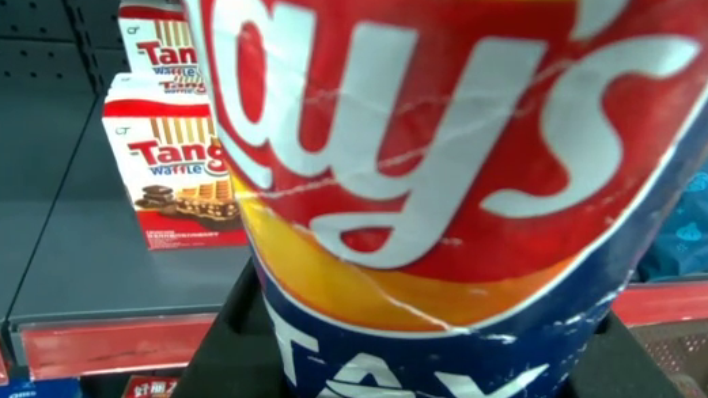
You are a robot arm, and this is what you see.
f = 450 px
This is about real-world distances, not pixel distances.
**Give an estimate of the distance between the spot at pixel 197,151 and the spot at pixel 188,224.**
Roughly 7.3cm.

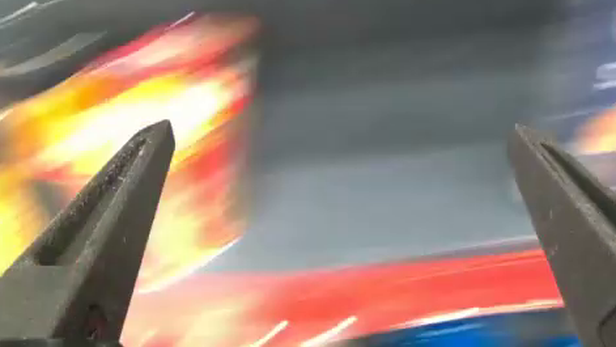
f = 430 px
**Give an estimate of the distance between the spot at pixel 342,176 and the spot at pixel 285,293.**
Roughly 11.6cm.

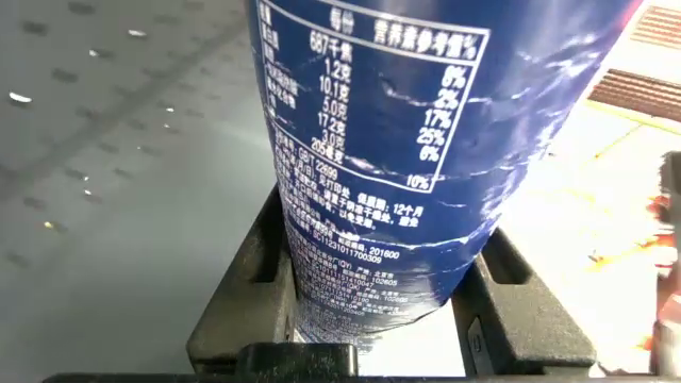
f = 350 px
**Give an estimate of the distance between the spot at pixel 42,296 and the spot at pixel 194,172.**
Roughly 10.3cm.

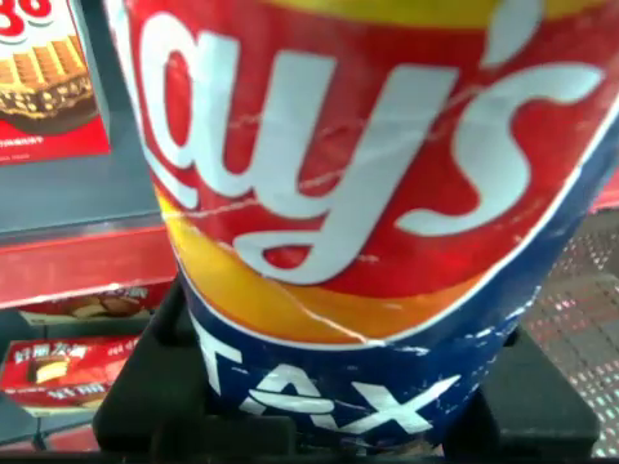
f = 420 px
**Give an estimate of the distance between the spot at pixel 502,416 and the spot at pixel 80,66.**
Roughly 25.2cm.

